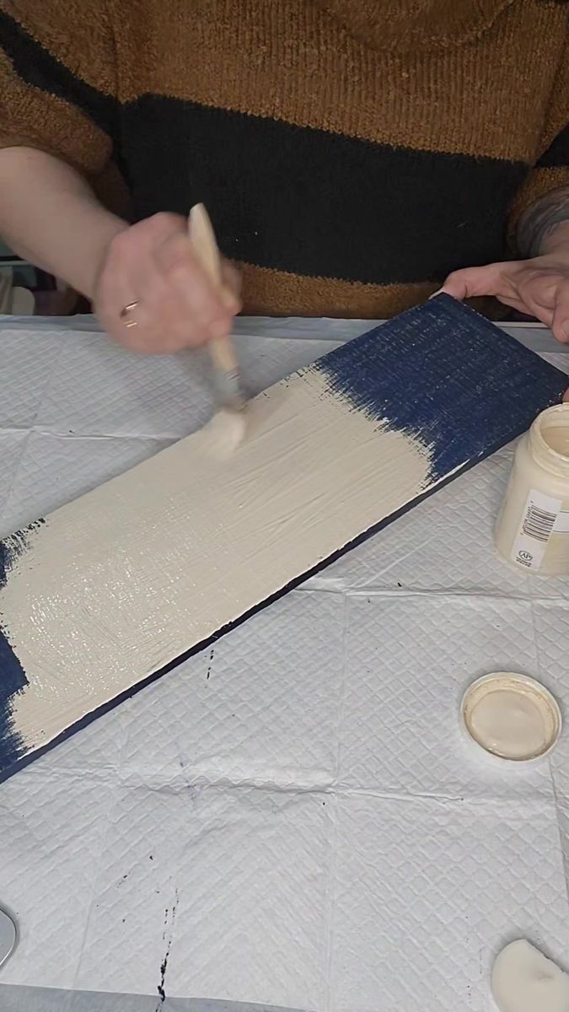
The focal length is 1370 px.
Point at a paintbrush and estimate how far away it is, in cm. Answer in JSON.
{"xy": [217, 343], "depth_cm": 94.4}
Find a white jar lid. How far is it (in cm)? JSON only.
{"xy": [512, 717], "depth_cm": 86.9}
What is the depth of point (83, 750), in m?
0.86
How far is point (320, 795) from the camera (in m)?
0.84
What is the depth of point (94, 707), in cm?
85.5
